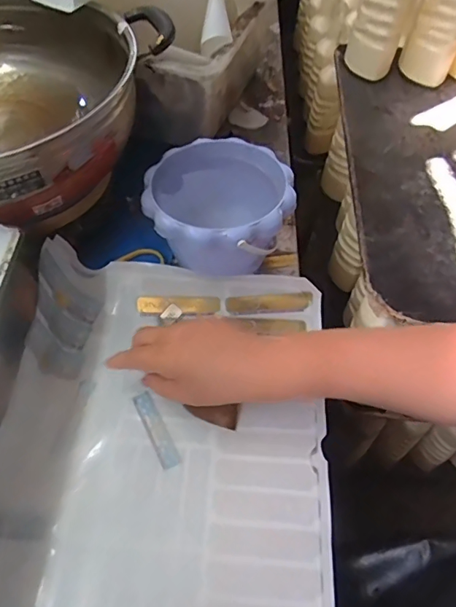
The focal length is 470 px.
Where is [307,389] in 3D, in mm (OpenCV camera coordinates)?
(69, 76, 401)

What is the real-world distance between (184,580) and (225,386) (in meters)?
0.162

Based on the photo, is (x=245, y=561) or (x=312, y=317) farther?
(x=312, y=317)

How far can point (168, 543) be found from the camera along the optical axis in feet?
1.257

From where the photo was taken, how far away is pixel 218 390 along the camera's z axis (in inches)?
16.13

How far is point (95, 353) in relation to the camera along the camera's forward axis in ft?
1.660

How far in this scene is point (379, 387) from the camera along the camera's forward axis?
0.389 m

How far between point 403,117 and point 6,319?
0.643 metres

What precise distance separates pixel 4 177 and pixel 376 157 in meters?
0.497

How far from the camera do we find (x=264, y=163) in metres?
0.532

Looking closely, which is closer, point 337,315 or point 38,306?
point 38,306

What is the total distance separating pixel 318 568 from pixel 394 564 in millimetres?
92

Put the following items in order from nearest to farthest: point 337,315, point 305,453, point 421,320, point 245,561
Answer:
point 245,561 → point 305,453 → point 421,320 → point 337,315

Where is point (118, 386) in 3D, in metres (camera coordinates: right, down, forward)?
(-0.114, 0.088, 0.479)

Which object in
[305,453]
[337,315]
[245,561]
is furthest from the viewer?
[337,315]

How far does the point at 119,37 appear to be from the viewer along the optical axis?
1.729 feet

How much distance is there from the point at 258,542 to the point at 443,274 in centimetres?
36.8

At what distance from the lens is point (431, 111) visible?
2.461 ft

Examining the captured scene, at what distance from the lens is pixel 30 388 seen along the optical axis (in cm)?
42.3

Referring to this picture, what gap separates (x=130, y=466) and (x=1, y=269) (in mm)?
211

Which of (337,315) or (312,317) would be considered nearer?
(312,317)

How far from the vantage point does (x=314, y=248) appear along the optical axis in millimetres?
1120

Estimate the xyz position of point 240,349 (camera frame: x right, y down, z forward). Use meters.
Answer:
(0.011, 0.041, 0.400)
